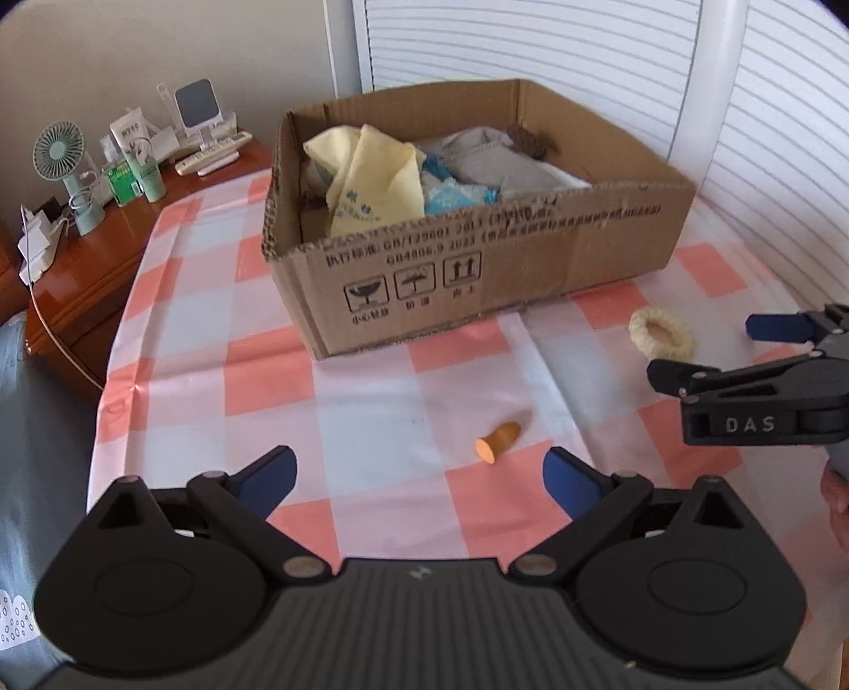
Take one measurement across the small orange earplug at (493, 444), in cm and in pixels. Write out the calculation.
True size: about 2.5 cm
Opposite edges: (479, 457), (517, 422)
Apparent size = sqrt((517 - 479)^2 + (457 - 422)^2) = 52 px
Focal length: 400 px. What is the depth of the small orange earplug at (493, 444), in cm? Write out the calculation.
Depth = focal length * true size / apparent size = 400 * 2.5 / 52 = 19.2 cm
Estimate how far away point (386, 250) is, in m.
0.170
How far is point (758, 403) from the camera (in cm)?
10.5
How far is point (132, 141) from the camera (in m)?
0.399
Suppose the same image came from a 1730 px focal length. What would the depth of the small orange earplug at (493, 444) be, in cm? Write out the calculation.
Depth = focal length * true size / apparent size = 1730 * 2.5 / 52 = 83.2 cm
